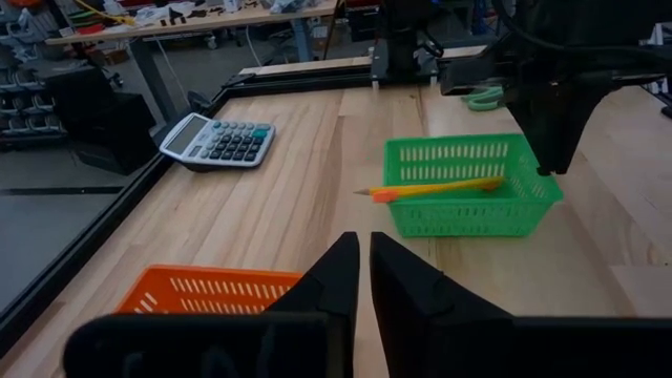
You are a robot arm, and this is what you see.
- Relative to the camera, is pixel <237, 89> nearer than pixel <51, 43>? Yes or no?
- yes
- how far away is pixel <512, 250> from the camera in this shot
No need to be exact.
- The distance from the camera to pixel <512, 250> is 315 mm.
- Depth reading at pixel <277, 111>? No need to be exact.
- The camera sees pixel <277, 111> at a depth of 630 mm.
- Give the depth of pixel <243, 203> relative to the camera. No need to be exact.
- The camera is separated from pixel <243, 203> by 427 mm.
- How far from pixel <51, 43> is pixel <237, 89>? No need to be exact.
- distance from pixel <237, 89> to pixel <51, 43> is roughly 2233 mm
